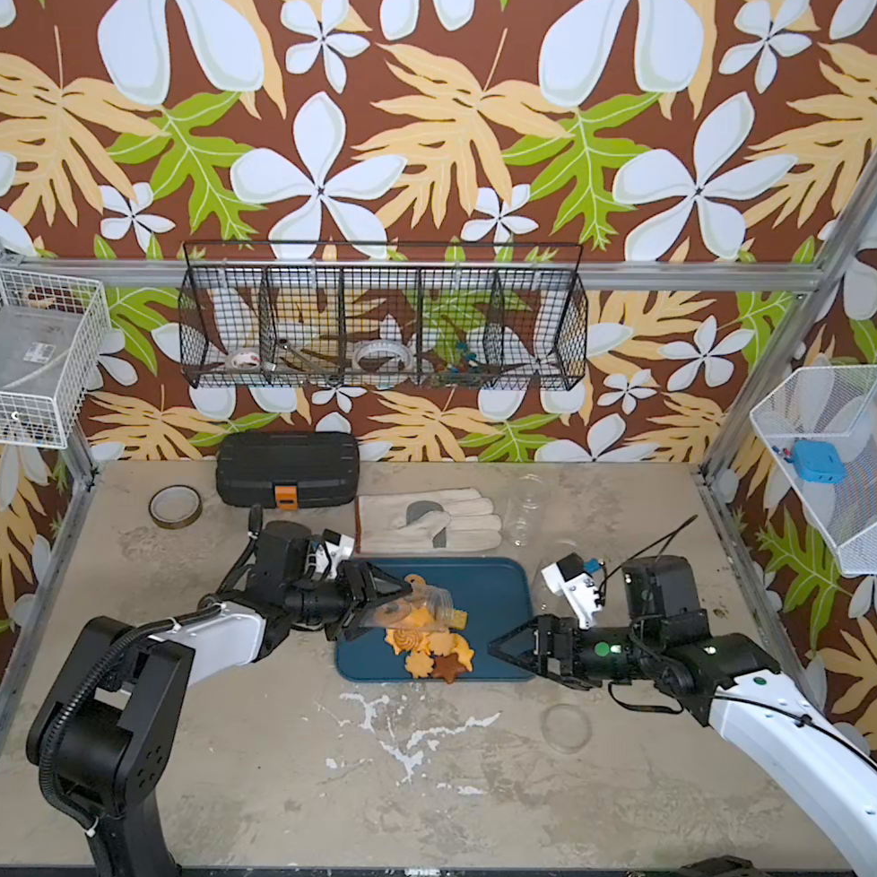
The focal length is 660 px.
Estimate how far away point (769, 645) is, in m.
1.027
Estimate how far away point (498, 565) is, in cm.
109.4
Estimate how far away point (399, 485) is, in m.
1.217
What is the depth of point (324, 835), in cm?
83.1
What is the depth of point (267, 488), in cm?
112.8
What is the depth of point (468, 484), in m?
1.198
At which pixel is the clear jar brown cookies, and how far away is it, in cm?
(525, 517), 111.5 cm
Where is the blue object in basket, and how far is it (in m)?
(816, 461), 0.878 m
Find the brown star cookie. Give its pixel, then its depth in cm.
(446, 666), 95.4 cm
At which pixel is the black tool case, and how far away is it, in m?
(278, 471), 1.156 m
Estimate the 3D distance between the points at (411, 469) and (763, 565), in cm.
63.8
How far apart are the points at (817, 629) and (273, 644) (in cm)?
83.0
